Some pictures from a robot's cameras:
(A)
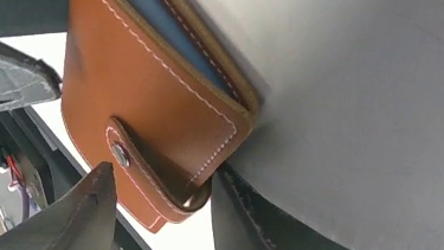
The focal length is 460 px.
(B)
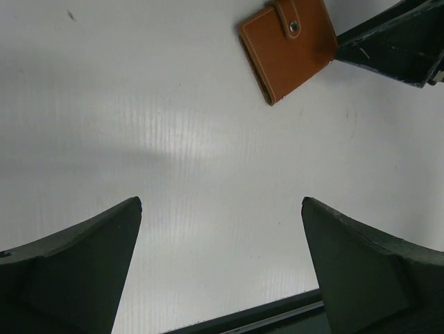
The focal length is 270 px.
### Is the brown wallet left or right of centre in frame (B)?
Right

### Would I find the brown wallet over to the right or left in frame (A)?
Left

